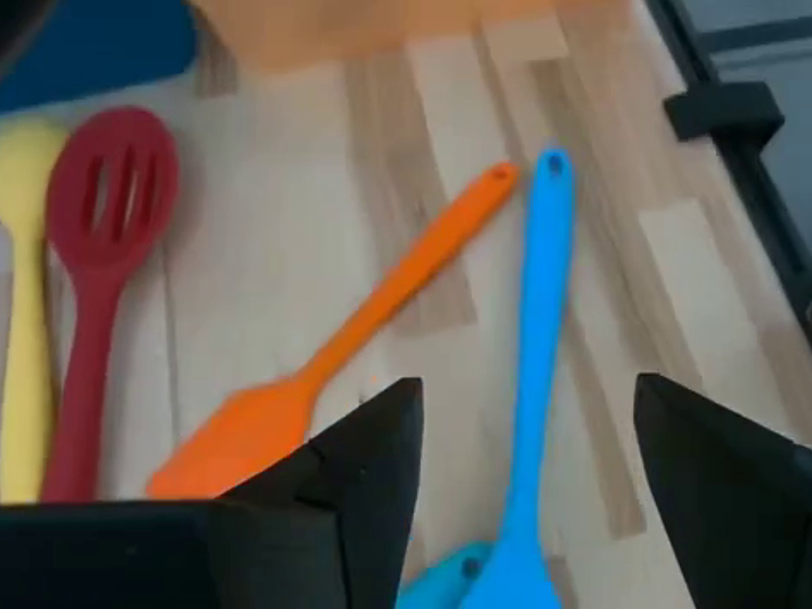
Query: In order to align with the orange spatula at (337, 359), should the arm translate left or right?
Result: Left.
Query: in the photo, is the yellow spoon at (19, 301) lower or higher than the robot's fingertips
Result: Higher.
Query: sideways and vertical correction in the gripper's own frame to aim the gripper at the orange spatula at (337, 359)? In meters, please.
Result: Left 0.073 m / down 0.045 m.
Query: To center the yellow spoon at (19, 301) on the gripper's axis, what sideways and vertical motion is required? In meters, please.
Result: Left 0.208 m / down 0.022 m.
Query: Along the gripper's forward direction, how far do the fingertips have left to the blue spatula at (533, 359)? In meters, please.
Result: 0.108 m.
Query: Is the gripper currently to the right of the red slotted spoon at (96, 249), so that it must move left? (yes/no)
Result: Yes.
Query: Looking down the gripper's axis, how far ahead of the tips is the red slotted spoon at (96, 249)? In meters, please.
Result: 0.135 m.
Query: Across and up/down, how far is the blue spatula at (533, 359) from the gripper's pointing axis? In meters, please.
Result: Right 0.009 m / down 0.042 m.
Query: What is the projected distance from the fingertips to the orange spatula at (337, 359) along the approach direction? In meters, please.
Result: 0.115 m.
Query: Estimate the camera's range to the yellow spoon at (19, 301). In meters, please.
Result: 0.233 m.
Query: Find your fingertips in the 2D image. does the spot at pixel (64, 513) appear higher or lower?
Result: Lower.
